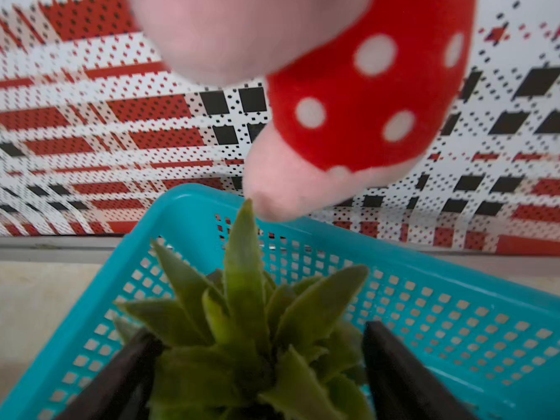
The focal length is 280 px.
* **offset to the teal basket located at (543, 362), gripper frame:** 0.187 metres to the right, then 0.090 metres down, then 0.056 metres forward
